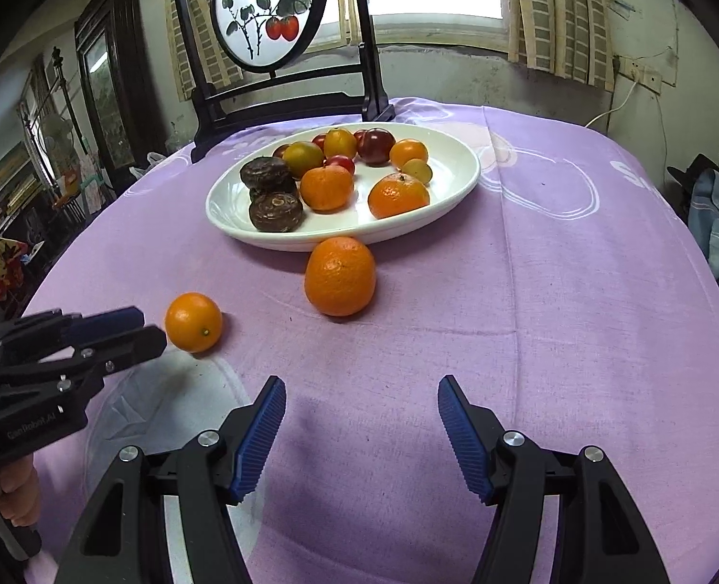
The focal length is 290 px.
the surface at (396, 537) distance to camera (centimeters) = 9.1
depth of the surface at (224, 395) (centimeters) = 14.6
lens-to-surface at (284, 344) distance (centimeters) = 16.5
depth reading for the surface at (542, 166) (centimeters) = 26.1
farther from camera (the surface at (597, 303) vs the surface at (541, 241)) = surface at (541, 241)
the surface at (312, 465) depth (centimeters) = 11.7
